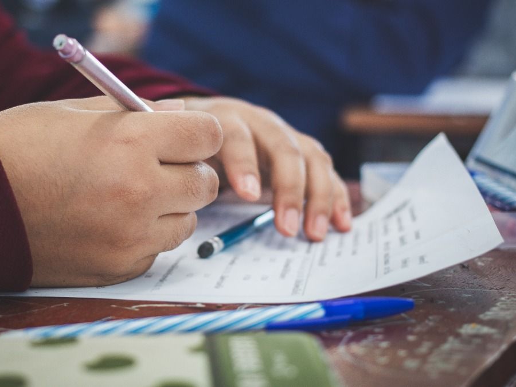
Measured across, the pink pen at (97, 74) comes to 0.8 cm.
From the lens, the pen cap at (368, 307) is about 37.4 cm away.
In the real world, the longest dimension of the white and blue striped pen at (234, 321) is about 14.8 cm.
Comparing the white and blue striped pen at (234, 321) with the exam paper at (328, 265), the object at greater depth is the exam paper.
